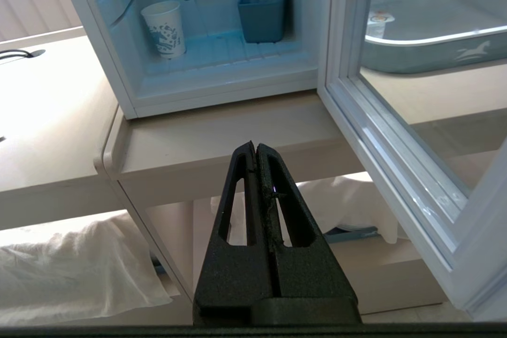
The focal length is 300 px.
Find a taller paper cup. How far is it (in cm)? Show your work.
Location: (161, 14)
Edge pixels: (150, 32), (181, 27)
Span in the image = sqrt((181 - 150)^2 + (32 - 27)^2) = 31 px
Real span ≈ 6.0 cm
Distance = focal length * real span / span in the image = 300 * 6.0 / 31 = 58.1 cm
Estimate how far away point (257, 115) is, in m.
0.52
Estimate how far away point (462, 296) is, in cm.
24.2
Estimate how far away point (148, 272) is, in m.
0.83
